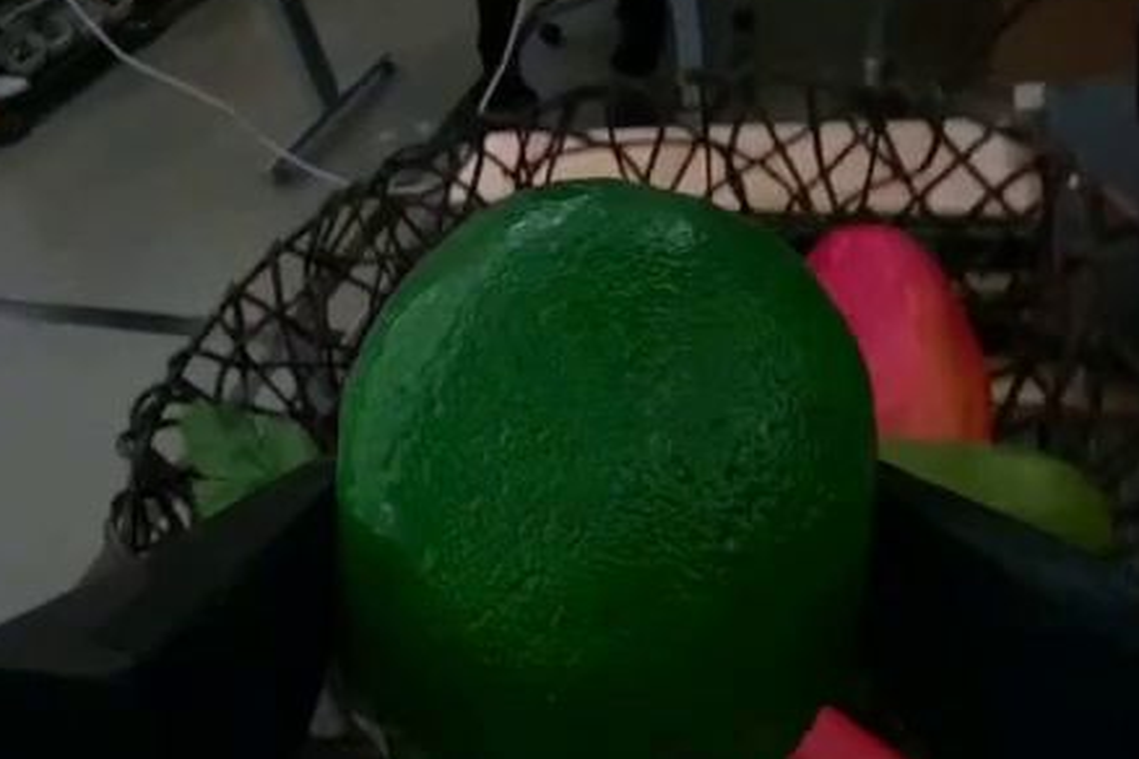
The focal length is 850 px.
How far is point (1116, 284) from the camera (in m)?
0.24
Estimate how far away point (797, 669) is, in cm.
8.4
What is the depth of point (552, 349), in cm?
8.3
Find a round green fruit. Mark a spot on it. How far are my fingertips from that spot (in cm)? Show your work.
Where the fingertips would meet: at (609, 500), depth ≈ 11.0 cm
Round green fruit: at (602, 489), depth ≈ 8.0 cm
Ahead = object depth − fingertip depth = 8.0 − 11.0 = -3.0 cm
Right of the fingertips ≈ -0.3 cm
Down from the fingertips ≈ -0.6 cm
Total distance = √(ahead² + right² + down²) = √((-3.0)² + (-0.3)² + (-0.6)²) = 3.1 cm
